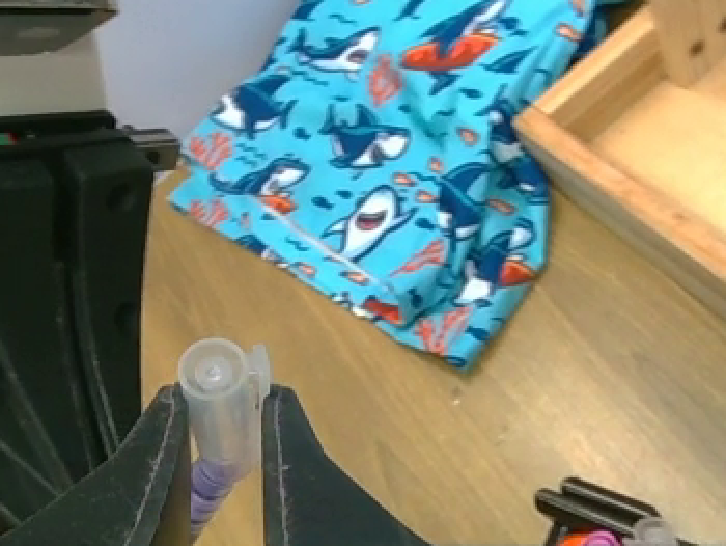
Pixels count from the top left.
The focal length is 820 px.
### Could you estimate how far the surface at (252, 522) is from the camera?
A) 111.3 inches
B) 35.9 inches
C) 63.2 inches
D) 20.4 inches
D

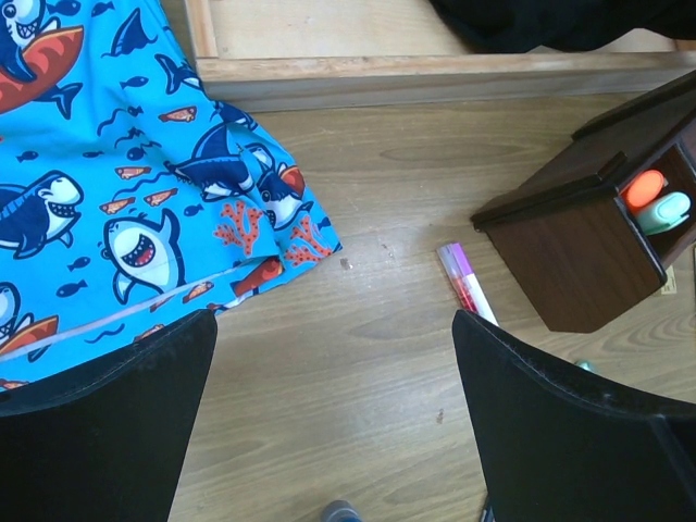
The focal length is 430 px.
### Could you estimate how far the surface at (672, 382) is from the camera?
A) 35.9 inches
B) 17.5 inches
B

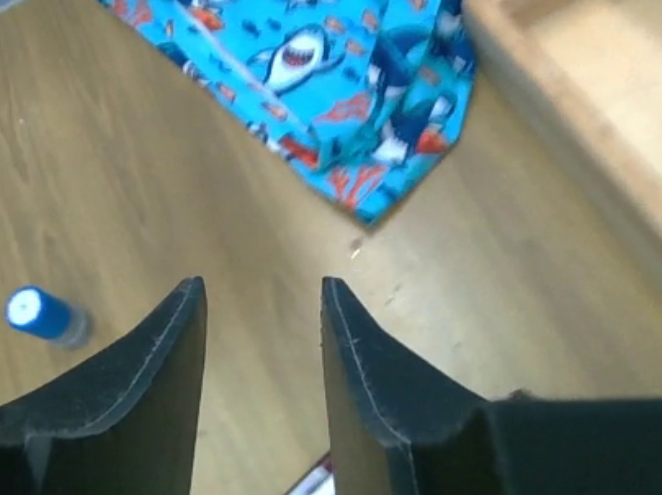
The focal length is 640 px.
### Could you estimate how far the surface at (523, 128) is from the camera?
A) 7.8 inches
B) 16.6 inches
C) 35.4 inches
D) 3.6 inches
B

